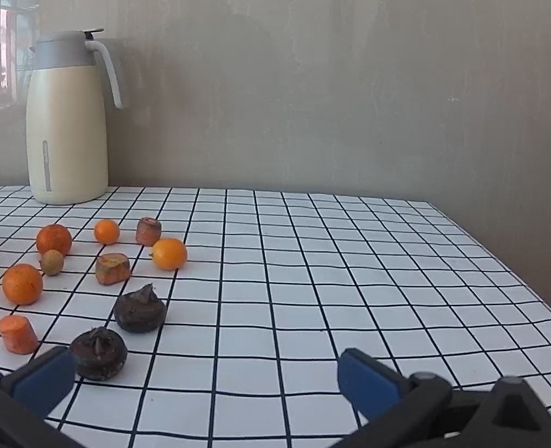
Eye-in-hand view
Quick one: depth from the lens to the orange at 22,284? about 30.7cm
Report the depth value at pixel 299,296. about 39.0cm
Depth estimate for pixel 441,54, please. about 67.4cm
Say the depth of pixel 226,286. about 39.4cm
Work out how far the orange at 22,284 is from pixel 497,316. about 47.1cm
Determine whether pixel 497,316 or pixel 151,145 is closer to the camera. pixel 497,316
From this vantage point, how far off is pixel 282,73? about 66.7cm
